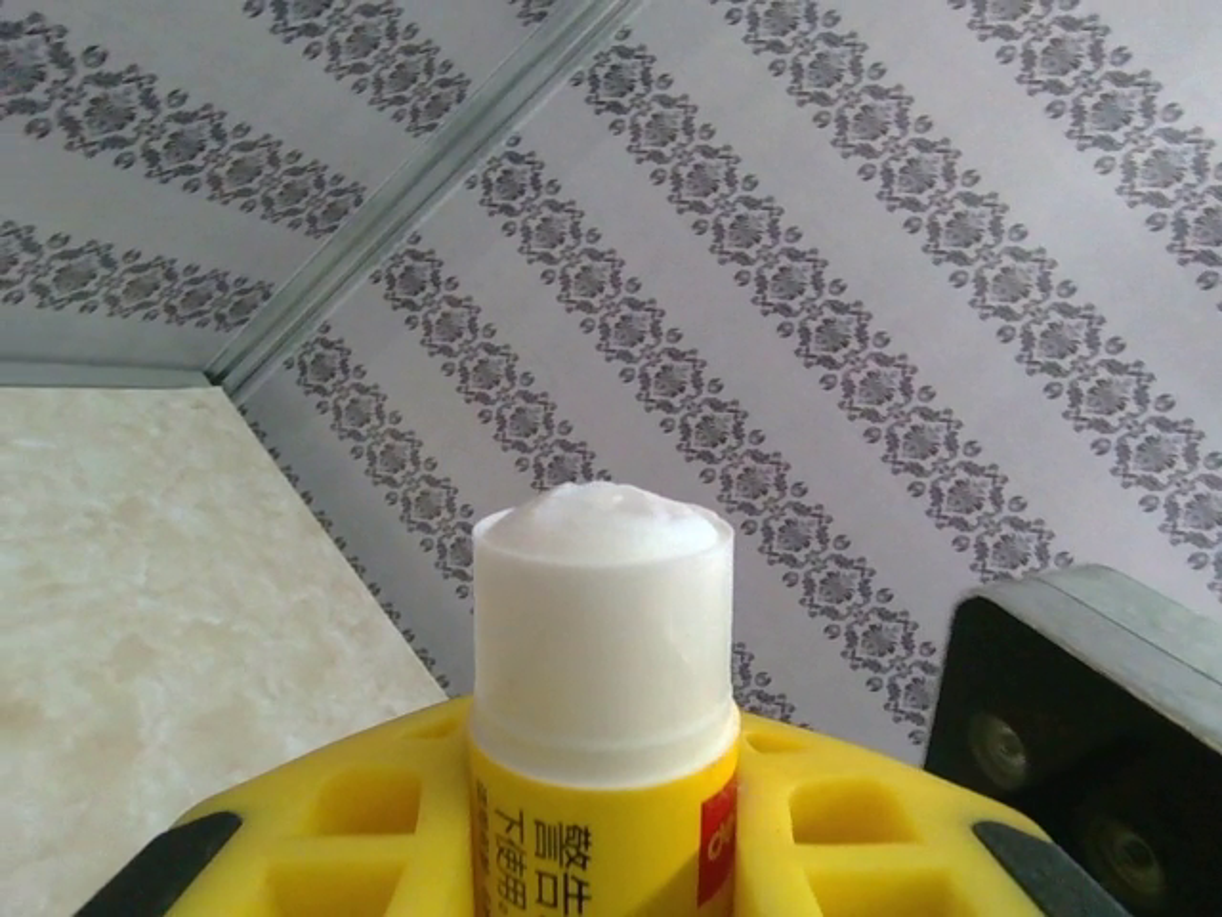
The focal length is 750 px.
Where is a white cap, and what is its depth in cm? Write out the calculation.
Position in the image: (604, 581)
Edge pixels: (605, 484), (605, 786)
Span in pixels = 786 - 484 = 302 px
Physical span ≈ 2.4 cm
Distance from the camera = focal length · physical span / span in pixels = 750 · 2.4 / 302 = 6.0 cm
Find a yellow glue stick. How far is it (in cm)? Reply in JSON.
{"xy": [604, 715], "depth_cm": 5.8}
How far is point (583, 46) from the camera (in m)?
0.674
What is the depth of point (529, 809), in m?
0.060
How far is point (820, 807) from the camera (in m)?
0.072
